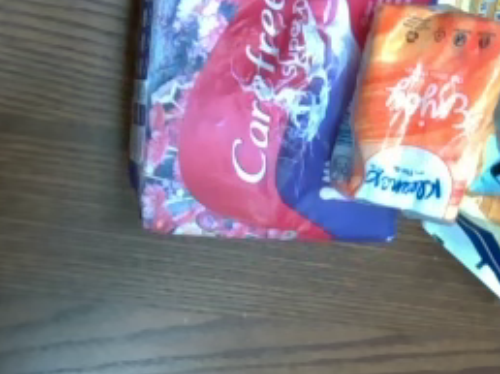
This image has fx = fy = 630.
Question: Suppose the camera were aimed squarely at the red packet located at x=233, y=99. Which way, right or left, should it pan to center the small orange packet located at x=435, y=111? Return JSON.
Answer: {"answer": "right"}

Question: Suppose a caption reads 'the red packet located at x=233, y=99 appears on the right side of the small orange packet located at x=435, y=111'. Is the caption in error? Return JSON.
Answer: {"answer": "yes"}

